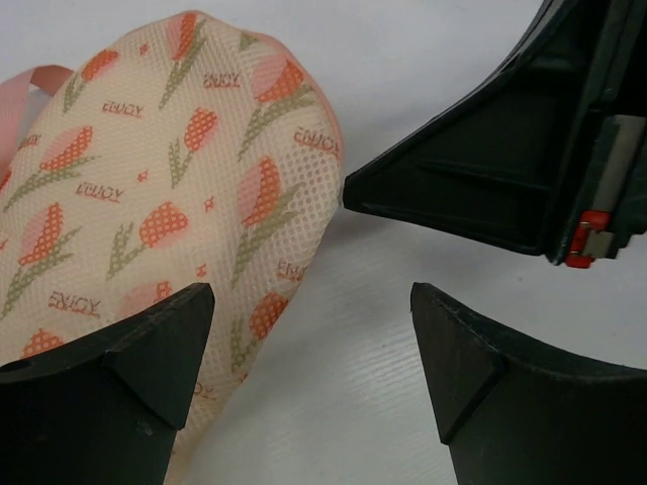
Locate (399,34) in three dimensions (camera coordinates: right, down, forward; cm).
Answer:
(5.4, -15.6, 28.8)

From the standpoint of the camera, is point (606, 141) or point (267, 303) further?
point (267, 303)

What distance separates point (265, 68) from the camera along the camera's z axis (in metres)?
0.178

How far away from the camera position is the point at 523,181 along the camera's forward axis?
142 mm

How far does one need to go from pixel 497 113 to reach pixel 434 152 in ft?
0.084

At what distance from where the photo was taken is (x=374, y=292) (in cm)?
25.6

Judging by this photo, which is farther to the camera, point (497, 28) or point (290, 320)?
point (497, 28)

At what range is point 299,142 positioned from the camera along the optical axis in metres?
0.167

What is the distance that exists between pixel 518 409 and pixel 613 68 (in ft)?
0.353

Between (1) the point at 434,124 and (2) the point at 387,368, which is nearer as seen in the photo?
(1) the point at 434,124

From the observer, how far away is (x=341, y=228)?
0.846 ft

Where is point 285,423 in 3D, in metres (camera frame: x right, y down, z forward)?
(-0.024, 0.105, 0.235)

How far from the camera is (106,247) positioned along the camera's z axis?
17.8 cm

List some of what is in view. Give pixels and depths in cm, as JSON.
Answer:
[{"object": "zipped laundry bag", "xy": [173, 173], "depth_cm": 18.7}]

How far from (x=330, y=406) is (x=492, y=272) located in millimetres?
143

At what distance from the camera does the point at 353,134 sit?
0.269 metres

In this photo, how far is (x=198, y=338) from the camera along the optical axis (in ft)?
0.452

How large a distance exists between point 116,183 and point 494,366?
179 millimetres
